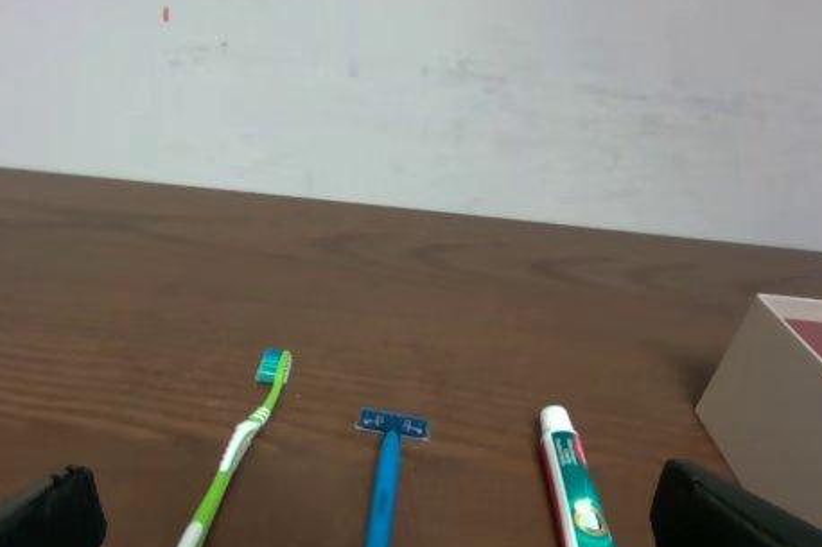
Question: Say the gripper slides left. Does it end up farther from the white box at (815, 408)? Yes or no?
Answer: Yes

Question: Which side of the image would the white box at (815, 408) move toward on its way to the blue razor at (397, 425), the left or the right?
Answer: Left

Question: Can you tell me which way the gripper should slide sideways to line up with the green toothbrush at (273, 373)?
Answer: Left

